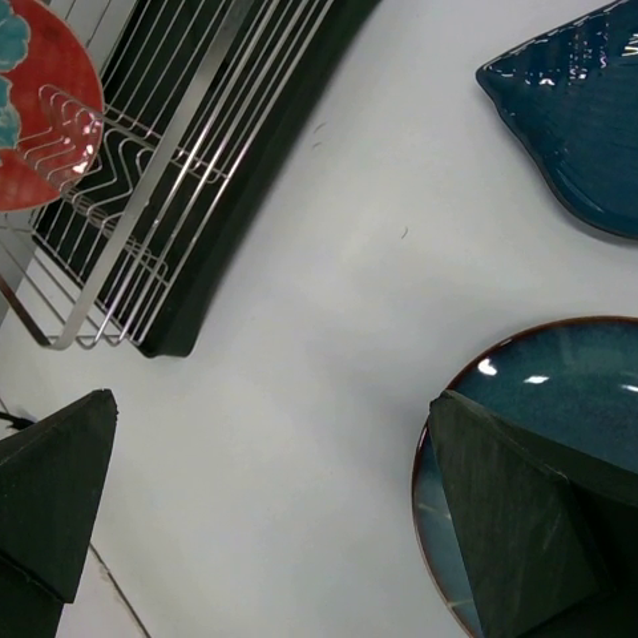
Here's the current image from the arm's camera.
Does the end effector need a leftward or rightward shift to align with the teal plate seen at (573, 399)? Reply in plain English. Going by the photo, right.
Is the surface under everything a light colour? Yes, the surface is white.
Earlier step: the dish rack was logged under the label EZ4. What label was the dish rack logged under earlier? The dish rack was logged under the label EZ4.
Does reaching the rack seen at (196, 146) mean moving the hand left or right? Reply in plain English. Looks like left.
How far does the hand need to go straight ahead to be even with the rack seen at (196, 146)? Reply in plain English. Approx. 329 mm.
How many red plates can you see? Just one
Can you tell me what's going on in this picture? A gripper's dark jaws are over a white surface with two glossy dark blue dishes and a metal wire rack on a black base that holds a red plate with a turquoise pattern.
For the leaf plate seen at (612, 125), what's the left/right correction for the gripper? Reply in plain English. 208 mm to the right, roughly.
